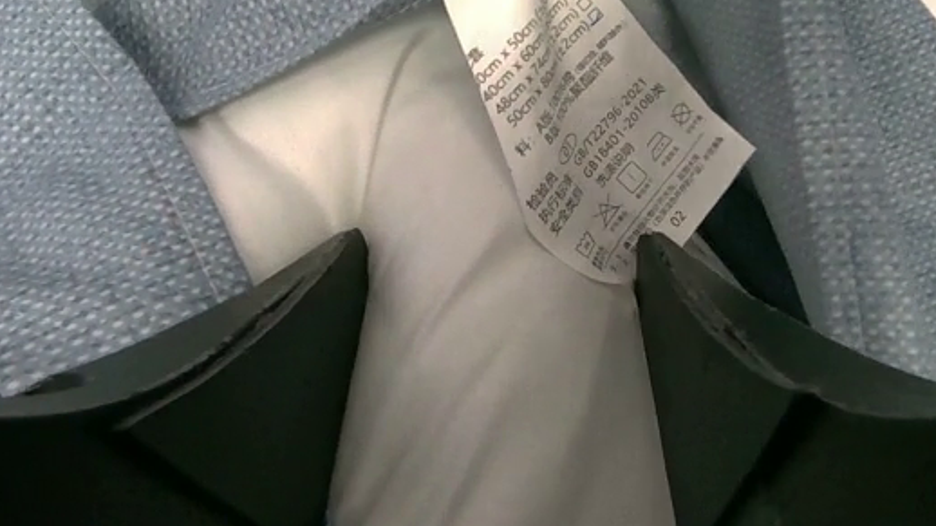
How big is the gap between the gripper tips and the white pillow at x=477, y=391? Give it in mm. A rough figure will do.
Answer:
31
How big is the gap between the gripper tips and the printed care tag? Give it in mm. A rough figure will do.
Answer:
25
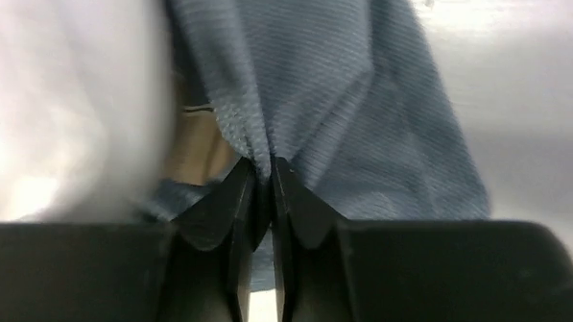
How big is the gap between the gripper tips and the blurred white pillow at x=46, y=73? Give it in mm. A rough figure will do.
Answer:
91
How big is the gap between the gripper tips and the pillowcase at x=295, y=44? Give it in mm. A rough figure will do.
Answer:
47
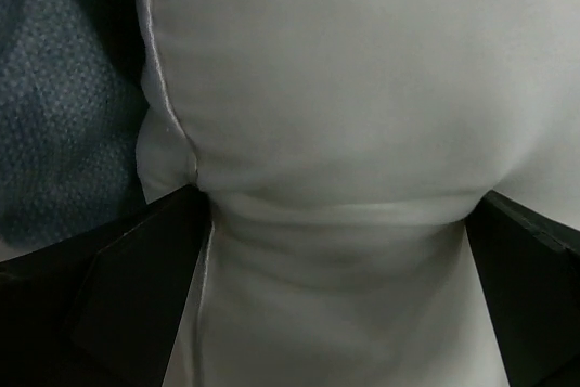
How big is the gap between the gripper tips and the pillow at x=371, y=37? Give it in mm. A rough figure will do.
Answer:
61
